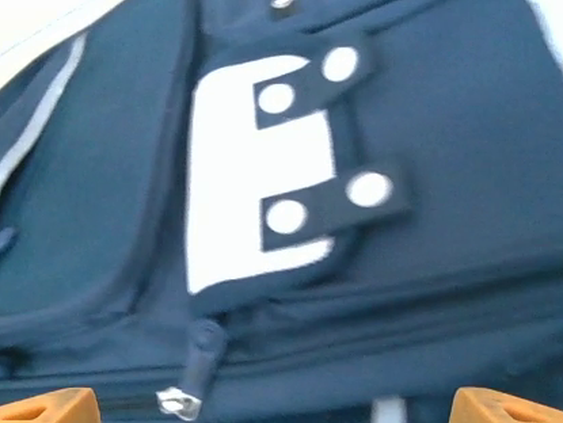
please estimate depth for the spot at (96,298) about 199 mm
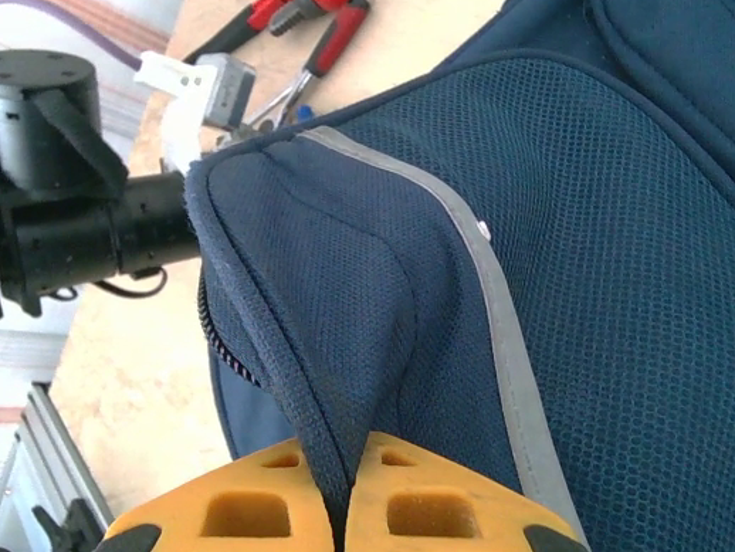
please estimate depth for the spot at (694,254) about 147 mm
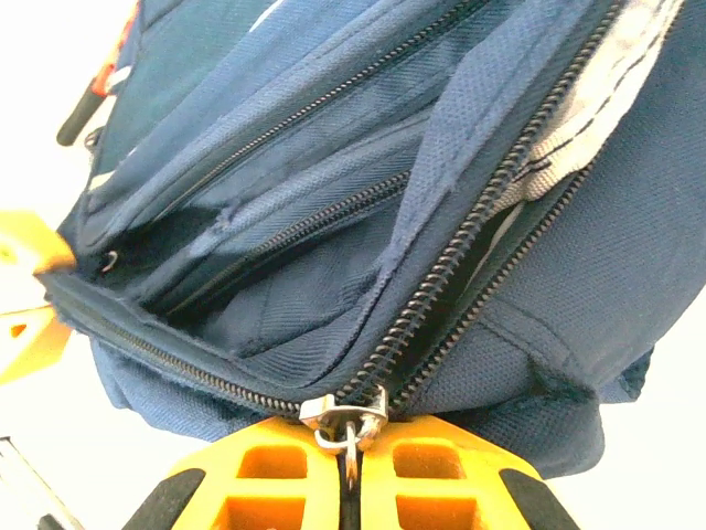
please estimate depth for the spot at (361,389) about 76 mm
